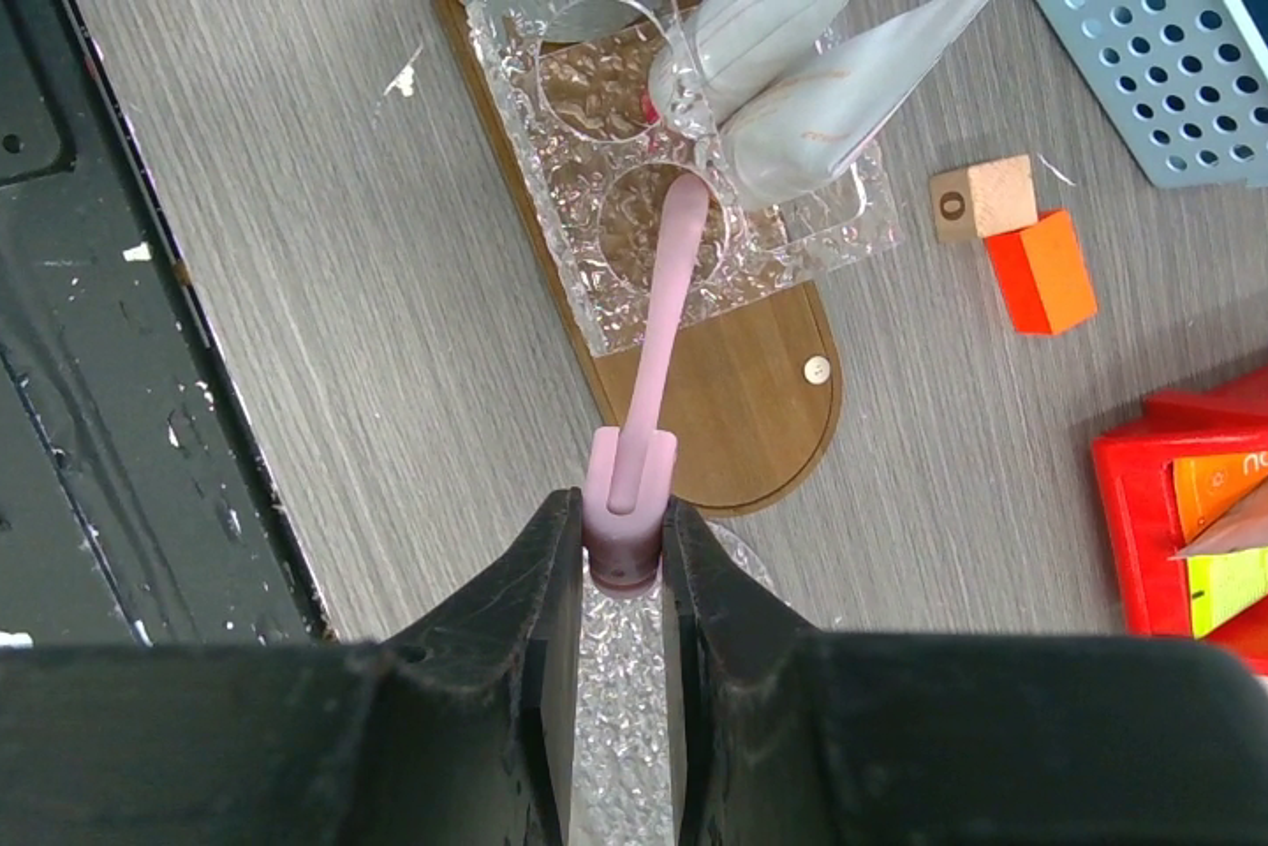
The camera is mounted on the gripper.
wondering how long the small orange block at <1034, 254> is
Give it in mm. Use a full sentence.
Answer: The maximum extent of the small orange block at <1034, 254> is roughly 50 mm.
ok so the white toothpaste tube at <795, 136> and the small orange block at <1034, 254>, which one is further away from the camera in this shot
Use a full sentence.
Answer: Measured from the camera, the farther of the white toothpaste tube at <795, 136> and the small orange block at <1034, 254> is the small orange block.
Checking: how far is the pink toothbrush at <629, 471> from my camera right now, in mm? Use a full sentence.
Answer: From where the picture was taken, the pink toothbrush at <629, 471> is about 138 mm away.
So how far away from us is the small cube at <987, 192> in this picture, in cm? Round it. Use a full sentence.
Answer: Relative to the camera, the small cube at <987, 192> sits at a depth of 32 cm.
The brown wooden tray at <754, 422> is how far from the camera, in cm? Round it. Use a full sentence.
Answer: Looking through the camera, the brown wooden tray at <754, 422> is about 32 cm away.
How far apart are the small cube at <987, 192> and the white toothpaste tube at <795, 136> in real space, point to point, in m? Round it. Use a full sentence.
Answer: The straight-line distance between the small cube at <987, 192> and the white toothpaste tube at <795, 136> is 0.19 m.
